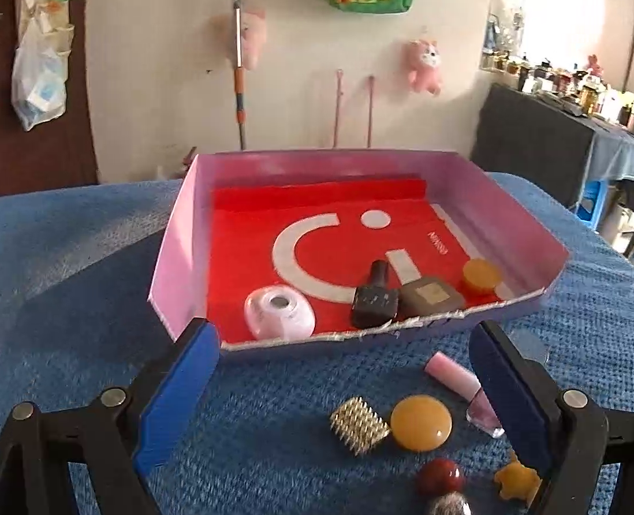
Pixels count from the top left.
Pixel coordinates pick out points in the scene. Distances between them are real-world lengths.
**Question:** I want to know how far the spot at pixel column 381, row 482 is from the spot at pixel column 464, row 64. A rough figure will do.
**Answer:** 1.7m

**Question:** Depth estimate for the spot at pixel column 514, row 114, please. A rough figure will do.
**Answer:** 1.3m

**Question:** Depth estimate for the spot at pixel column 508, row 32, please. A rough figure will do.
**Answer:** 1.3m

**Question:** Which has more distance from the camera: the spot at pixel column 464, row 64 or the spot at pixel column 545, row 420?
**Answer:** The spot at pixel column 464, row 64

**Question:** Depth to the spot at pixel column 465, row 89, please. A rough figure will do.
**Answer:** 1.4m

